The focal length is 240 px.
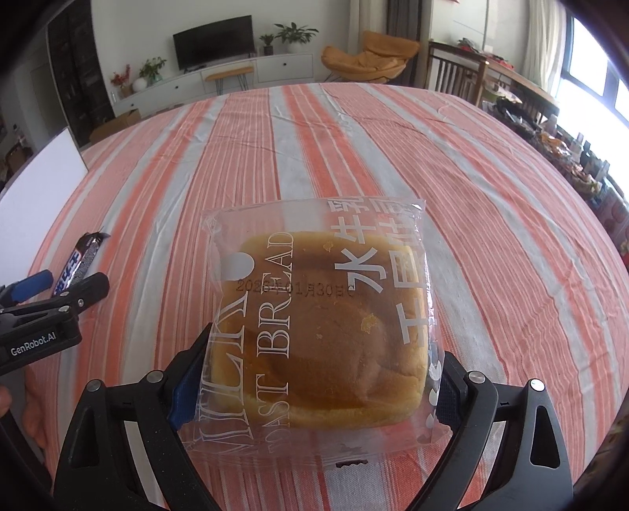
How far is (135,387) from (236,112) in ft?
1.25

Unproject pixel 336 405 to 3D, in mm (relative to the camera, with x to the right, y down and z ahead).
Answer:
(8, 47, 68)

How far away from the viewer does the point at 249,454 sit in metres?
0.08

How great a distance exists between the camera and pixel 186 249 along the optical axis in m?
0.15

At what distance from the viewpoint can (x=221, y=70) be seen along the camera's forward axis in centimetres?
182.8

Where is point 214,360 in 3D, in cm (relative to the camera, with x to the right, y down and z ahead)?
(-3.5, 3.6, 7.7)

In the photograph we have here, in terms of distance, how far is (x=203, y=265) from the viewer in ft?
0.48

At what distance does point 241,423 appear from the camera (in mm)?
68

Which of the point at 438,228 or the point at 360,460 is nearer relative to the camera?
the point at 360,460

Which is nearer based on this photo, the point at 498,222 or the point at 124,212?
the point at 498,222

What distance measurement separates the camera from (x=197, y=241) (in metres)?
0.16

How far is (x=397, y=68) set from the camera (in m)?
1.31

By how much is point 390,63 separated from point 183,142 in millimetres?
1796

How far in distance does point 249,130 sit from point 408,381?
0.30 m

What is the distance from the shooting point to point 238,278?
8.9 centimetres

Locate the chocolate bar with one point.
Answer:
(80, 261)

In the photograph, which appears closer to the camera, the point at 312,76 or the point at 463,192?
the point at 463,192
